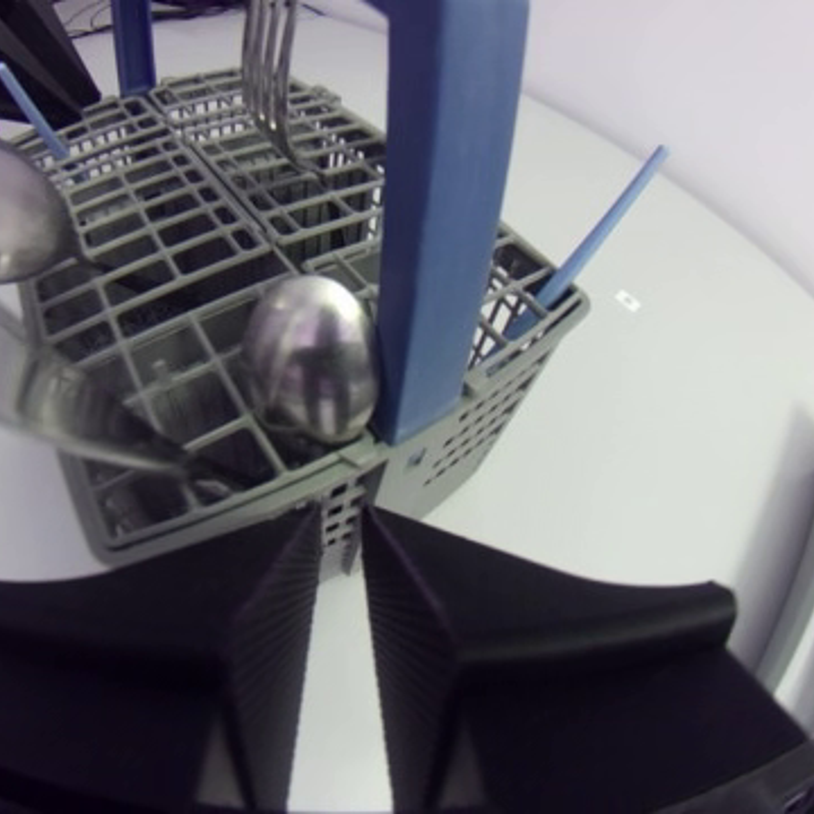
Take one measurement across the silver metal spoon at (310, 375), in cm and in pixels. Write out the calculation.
Real size ≈ 3.3 cm
Edges: (300, 277), (318, 441)
Size in the image = √((318 − 300)² + (441 − 277)²) = 165 px
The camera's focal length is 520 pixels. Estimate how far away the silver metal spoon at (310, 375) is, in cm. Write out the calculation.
Depth = focal length × real size ÷ size in the image = 520 × 3.3 ÷ 165 = 10.4 cm
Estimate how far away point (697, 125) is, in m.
0.413
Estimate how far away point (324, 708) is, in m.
0.172
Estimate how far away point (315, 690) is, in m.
0.176
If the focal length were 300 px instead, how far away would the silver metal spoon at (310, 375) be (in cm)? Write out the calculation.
Depth = focal length × real size ÷ size in the image = 300 × 3.3 ÷ 165 = 6.0 cm
